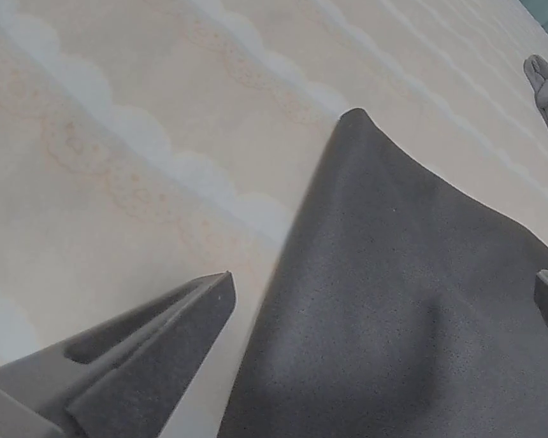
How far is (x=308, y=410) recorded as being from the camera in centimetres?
10.4

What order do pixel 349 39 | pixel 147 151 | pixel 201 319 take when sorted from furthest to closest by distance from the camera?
pixel 349 39 → pixel 147 151 → pixel 201 319

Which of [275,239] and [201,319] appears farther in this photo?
[275,239]

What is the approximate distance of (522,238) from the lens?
177 millimetres

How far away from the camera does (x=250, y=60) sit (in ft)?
0.495

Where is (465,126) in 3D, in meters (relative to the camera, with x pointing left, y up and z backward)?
(-0.150, 0.069, -0.225)

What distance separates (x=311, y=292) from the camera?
4.72 inches

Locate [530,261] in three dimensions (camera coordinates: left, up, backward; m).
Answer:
(-0.157, -0.037, -0.173)

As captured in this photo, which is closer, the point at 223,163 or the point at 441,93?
the point at 223,163

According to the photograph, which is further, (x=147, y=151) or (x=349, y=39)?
(x=349, y=39)

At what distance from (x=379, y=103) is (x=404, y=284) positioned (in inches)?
4.32

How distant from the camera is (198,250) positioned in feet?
0.388

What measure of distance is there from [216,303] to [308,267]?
3.6 centimetres

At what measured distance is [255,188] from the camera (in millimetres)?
134

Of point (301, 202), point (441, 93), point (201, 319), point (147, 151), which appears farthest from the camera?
point (441, 93)

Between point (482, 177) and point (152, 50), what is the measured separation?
225mm

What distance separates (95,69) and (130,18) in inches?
1.23

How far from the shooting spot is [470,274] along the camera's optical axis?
15.2 centimetres

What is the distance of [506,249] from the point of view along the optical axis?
0.550 ft

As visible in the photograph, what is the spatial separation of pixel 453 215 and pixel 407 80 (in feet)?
0.352

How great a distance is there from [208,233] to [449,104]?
0.211 m

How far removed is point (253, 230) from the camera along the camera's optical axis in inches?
5.08

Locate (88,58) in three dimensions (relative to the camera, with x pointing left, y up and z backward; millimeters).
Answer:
(75, 55, -116)
